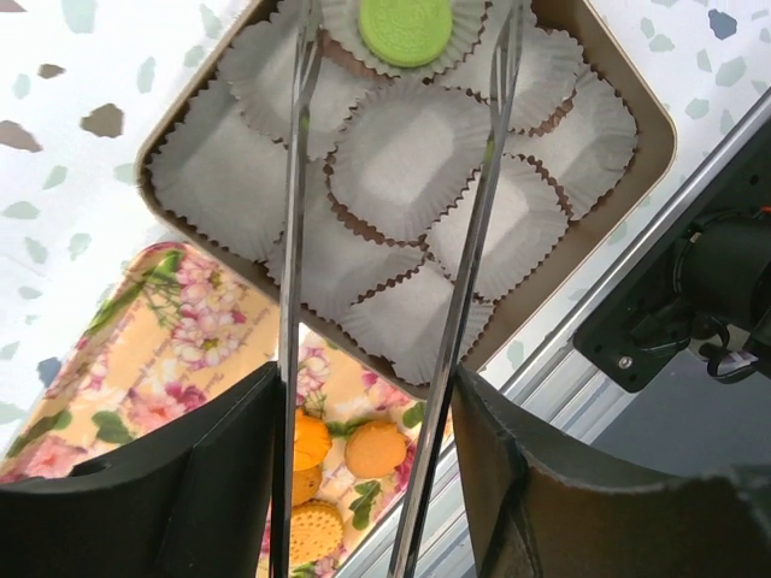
[request] To push the floral tray at (183, 330) out of the shot without it ever being centred, should the camera turn right or left?
(A) right
(B) left
[reply] (A) right
[request] Which would be harder to squeeze onto a nearly full shelf, the orange cookie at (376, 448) or the white paper cup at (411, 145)?
(A) the orange cookie
(B) the white paper cup
[reply] (B) the white paper cup
[request] Would a gripper starting at the left edge of the image have more or less risk of hitting the floral tray at (183, 330) than one at the right edge?
(A) more
(B) less
[reply] (A) more
